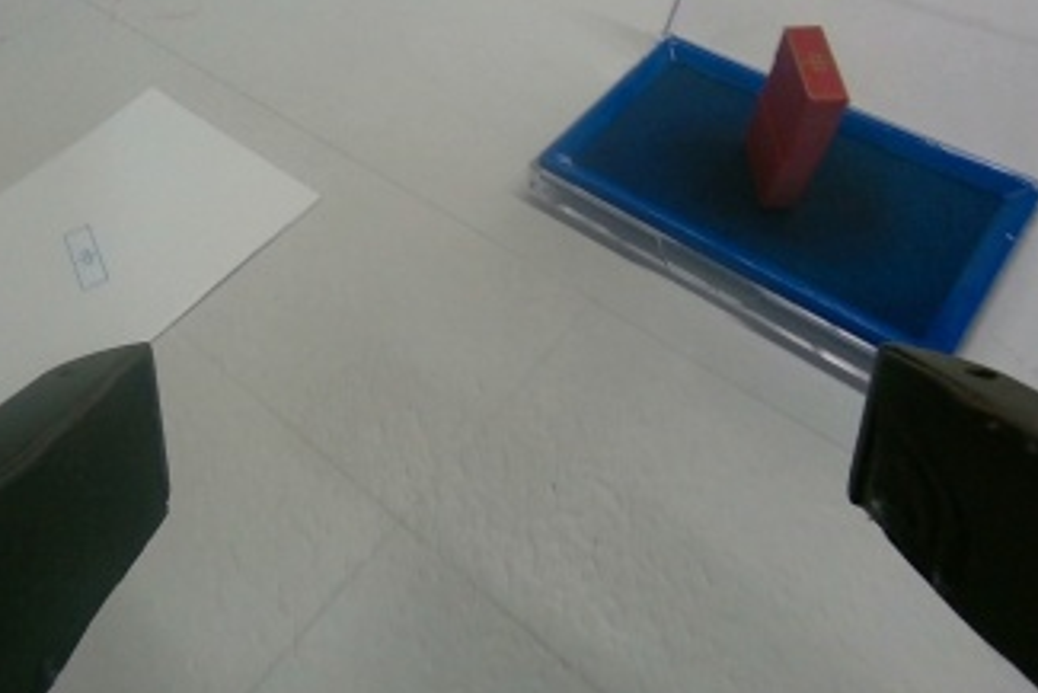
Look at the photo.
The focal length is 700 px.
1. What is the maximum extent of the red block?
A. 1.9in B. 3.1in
A.
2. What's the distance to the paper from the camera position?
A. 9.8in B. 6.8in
A.
